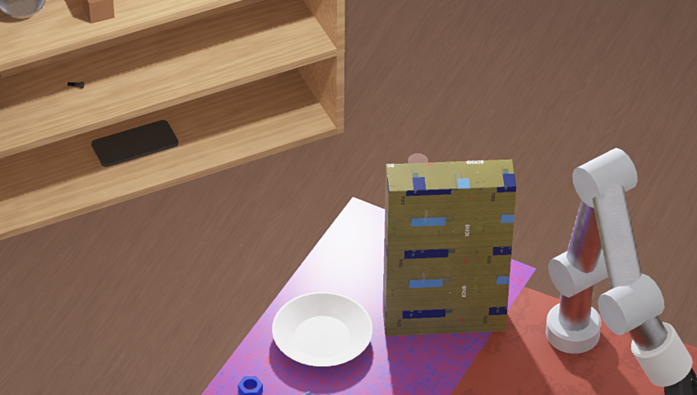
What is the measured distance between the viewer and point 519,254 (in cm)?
495.8

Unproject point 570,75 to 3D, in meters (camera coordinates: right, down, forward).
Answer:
(0.443, -0.243, 5.308)

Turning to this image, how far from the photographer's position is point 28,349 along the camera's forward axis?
4783mm

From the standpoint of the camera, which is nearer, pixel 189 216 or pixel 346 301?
pixel 346 301

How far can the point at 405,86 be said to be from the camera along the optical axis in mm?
5281

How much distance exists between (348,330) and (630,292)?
53.8 centimetres

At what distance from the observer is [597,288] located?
4.899 meters

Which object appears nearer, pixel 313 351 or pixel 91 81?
pixel 313 351

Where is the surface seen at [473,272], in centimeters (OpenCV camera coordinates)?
(18.3, 11.0, 389.9)

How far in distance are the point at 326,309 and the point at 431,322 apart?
0.162 m

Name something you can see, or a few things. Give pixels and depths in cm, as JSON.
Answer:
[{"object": "nut", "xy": [250, 383], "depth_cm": 390.9}]

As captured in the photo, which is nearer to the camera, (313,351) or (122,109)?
(313,351)

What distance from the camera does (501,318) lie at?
3.973 m

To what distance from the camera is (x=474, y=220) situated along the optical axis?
12.542 ft

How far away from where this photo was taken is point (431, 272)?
389.4 centimetres

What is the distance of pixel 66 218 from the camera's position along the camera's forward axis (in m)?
5.012

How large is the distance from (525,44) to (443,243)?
5.182 feet

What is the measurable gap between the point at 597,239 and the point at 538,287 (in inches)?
43.66
